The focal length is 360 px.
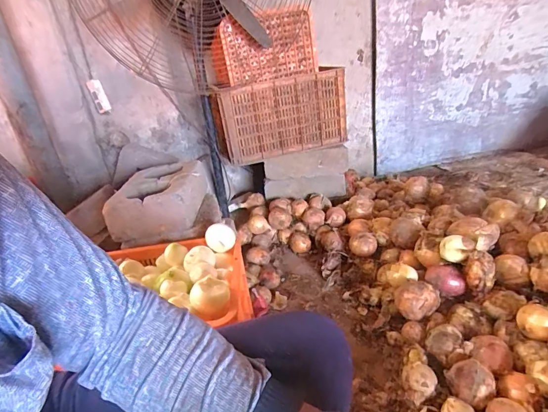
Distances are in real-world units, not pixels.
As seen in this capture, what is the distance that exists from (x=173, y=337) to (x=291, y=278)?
3.299ft

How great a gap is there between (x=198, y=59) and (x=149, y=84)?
1.286 feet

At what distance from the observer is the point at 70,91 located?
5.038 feet

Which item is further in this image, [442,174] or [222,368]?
[442,174]

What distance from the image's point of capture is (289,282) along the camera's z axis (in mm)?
1305

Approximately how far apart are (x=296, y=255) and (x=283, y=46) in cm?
79.4

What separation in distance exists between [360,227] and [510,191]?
0.65m

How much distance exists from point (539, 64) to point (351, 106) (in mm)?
1025

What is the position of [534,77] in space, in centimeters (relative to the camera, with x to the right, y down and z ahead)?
(138.4, -68.3, 189.7)

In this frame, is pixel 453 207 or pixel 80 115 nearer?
pixel 453 207

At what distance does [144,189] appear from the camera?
1.12 metres

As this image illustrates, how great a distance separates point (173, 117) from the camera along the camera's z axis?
5.327 feet

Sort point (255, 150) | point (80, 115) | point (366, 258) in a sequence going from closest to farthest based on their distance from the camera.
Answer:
point (366, 258)
point (255, 150)
point (80, 115)

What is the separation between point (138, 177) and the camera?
1225mm

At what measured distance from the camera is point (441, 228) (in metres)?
1.14

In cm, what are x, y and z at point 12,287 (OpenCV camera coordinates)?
(-17.4, 5.4, 23.8)

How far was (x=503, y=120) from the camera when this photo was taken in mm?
1968

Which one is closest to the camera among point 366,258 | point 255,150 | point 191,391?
point 191,391

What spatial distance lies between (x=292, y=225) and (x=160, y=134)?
740mm

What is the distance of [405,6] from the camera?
1.60 m

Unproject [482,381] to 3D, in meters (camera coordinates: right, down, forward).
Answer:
(0.438, 0.368, 0.751)

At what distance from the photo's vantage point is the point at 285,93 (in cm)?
138.4
